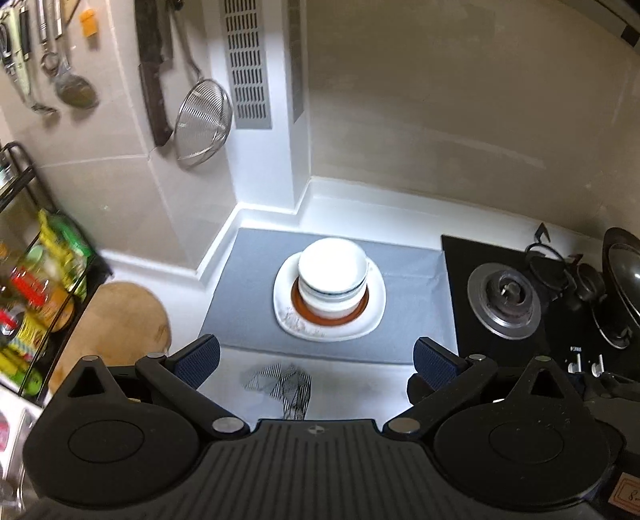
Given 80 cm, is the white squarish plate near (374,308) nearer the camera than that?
yes
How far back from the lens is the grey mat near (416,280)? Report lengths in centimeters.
62.1
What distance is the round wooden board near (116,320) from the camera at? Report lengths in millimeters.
542
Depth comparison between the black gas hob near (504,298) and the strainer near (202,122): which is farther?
black gas hob
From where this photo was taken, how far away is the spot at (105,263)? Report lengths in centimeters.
62.2
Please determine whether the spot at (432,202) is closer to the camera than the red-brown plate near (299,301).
no
